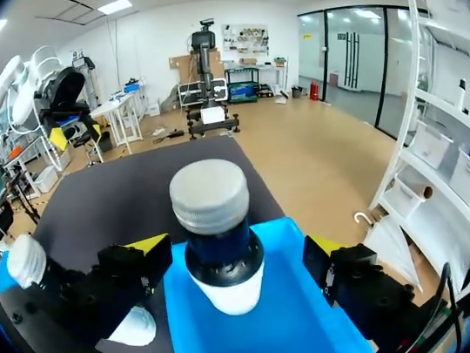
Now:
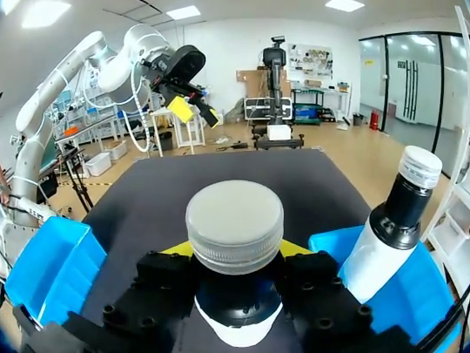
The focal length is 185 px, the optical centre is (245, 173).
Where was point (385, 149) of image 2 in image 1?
[326, 118]
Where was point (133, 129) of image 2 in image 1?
[71, 137]
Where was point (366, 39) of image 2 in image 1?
[305, 14]
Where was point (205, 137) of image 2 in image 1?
[142, 130]
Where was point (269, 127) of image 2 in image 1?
[202, 111]
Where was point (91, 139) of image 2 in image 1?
[37, 154]
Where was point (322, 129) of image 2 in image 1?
[260, 105]
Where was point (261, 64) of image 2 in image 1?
[190, 48]
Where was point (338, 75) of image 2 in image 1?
[274, 51]
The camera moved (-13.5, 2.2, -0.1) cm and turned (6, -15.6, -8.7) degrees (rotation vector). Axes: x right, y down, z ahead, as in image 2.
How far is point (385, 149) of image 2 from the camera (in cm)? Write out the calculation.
Same point in image 1: (326, 118)
Lens distortion: too large to triangulate
Estimated depth ≈ 250.4 cm
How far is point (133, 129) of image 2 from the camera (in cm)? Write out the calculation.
Same point in image 1: (71, 137)
Lens distortion: too large to triangulate
Estimated depth ≈ 227.5 cm
